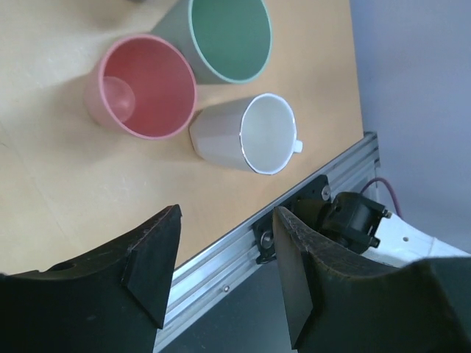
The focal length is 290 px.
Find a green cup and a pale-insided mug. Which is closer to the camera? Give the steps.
Green cup: pixel (223, 36), depth: about 27.8 cm
Pale-insided mug: pixel (266, 145), depth: about 32.7 cm
Comparison: 27.8 < 32.7
Closer to the camera: green cup
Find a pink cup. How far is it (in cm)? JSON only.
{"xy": [140, 93], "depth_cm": 29.4}
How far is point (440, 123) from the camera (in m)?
0.549
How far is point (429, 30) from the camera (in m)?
0.498
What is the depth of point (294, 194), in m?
0.504
